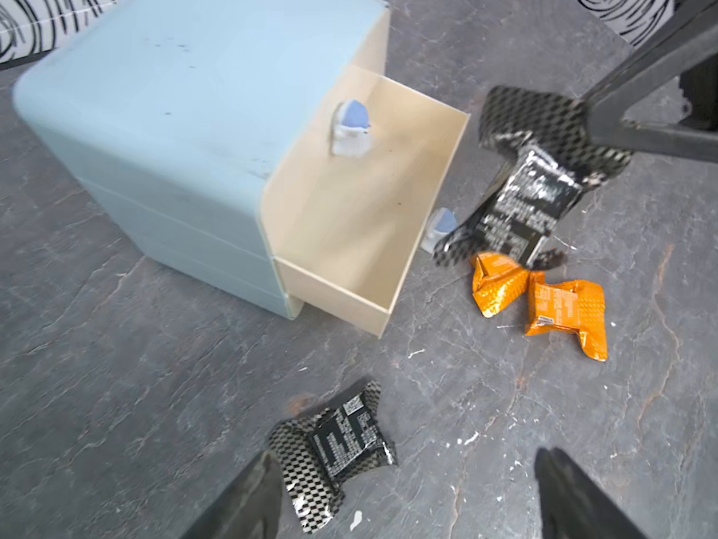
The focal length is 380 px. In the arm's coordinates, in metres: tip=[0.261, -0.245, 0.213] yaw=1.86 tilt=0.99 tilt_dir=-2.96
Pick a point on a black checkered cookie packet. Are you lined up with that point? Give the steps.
Black checkered cookie packet: pixel (314, 489)
Going straight down, the gripper lands at: (360, 474)
Offset right in the image ~ -0.029 m
Offset up in the image ~ -0.008 m
Image right, in the arm's axes = (cos(yaw), sin(yaw)) = (cos(1.86), sin(1.86)) = (-0.285, 0.958)
Image up, in the arm's axes = (-sin(yaw), cos(yaw)) = (-0.958, -0.285)
Move = offset right * image right + offset up * image up = -0.029 * (-0.285, 0.958) + (-0.008) * (-0.958, -0.285) = (0.016, -0.026) m
New position = tip + move = (0.261, -0.245) + (0.016, -0.026) = (0.277, -0.271) m
Length of the move = sqrt(0.016**2 + (-0.026)**2) = 0.031 m
Lined up (within 0.02 m)? 0.031 >= 0.02, so no
